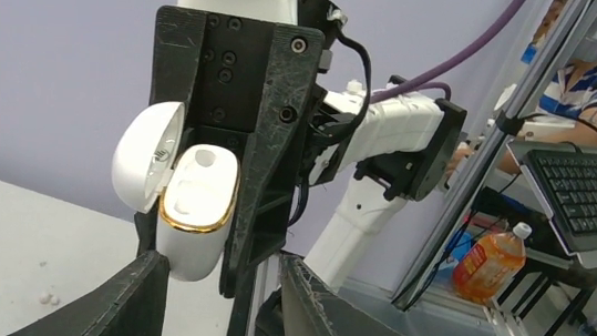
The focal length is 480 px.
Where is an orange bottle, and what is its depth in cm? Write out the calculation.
Pixel: (493, 262)
Edge pixels: (476, 243), (510, 276)
Apparent size = sqrt((510 - 476)**2 + (276 - 243)**2) = 47 px
Physical size ~ 9.9 cm
Distance from the camera = focal length * physical size / apparent size = 480 * 9.9 / 47 = 101.1 cm
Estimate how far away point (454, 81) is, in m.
0.761
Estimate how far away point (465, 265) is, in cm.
108.8
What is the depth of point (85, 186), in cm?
95.7
